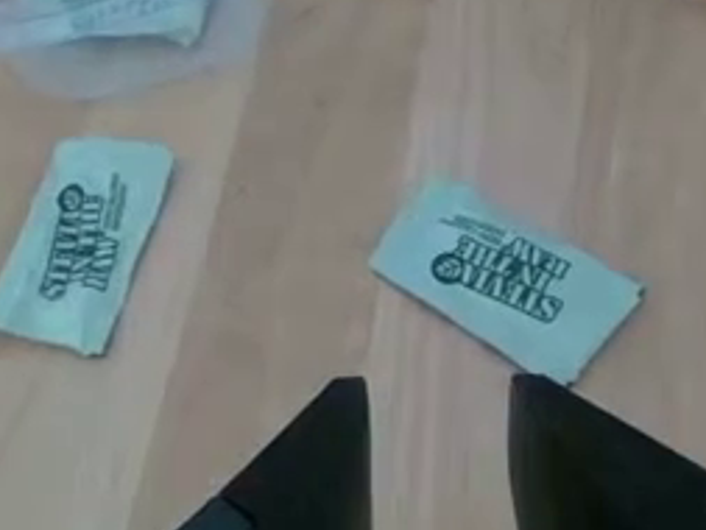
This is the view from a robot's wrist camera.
Which way do you tap the green-white paper Truvia sachet at x=523, y=288, left or right in this view, to close the gap between it and the green sachet at x=57, y=294? Answer: Left
From the camera's view, which of the two is not the rightmost: the green sachet at x=57, y=294 or the green-white paper Truvia sachet at x=523, y=288? Answer: The green sachet
